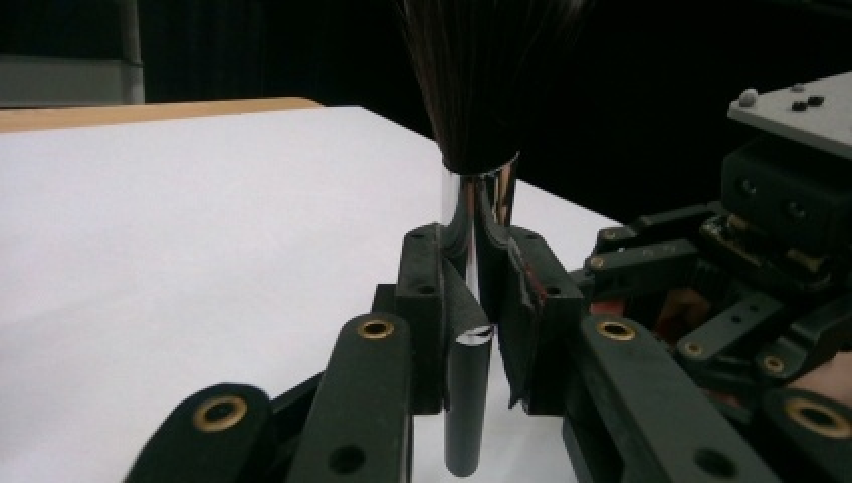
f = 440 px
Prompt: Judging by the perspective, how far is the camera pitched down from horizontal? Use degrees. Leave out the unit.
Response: 29

